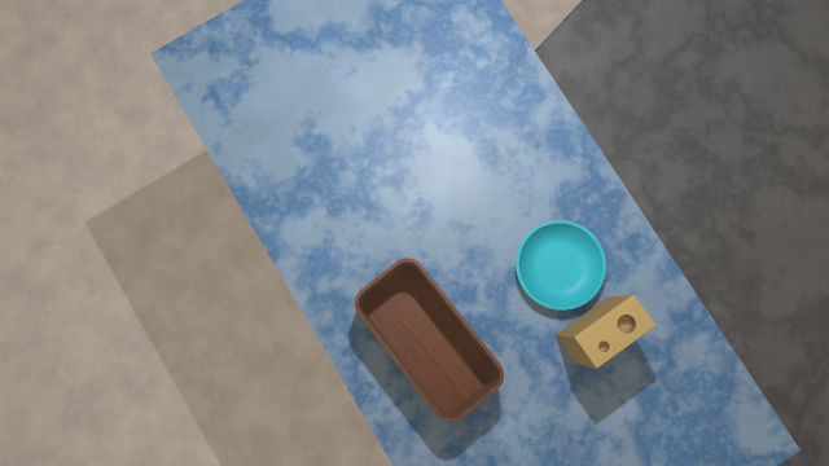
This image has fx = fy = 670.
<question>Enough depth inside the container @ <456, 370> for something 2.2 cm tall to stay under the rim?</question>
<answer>Yes.</answer>
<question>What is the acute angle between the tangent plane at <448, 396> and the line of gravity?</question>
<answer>90°.</answer>
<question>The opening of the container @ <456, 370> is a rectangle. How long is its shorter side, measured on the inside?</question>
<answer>6.7 cm.</answer>
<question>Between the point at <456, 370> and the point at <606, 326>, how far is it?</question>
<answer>15.3 cm.</answer>
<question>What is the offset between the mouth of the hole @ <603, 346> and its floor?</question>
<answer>0.8 cm.</answer>
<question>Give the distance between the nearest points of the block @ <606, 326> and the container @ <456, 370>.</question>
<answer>6.6 cm.</answer>
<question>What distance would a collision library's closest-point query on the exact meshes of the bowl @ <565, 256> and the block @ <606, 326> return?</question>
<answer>1.0 cm.</answer>
